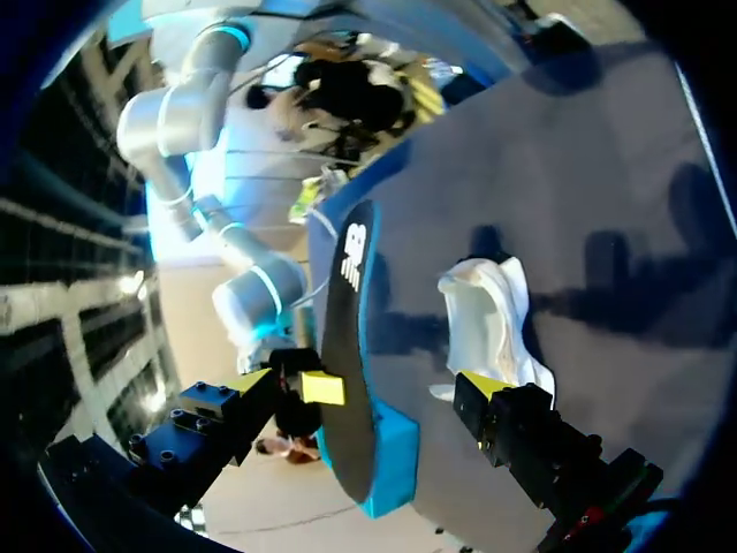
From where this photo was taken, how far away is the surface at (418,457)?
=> It's roughly 0.481m from the lens.
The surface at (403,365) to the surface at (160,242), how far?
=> Somewhere around 1.988m.
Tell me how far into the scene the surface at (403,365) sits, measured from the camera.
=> I'd say 0.530m.
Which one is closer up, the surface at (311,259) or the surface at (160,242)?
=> The nearer one is the surface at (311,259).
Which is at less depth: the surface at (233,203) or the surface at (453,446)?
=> The surface at (453,446) is nearer.
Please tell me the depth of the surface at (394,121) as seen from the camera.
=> It's roughly 1.415m from the lens.
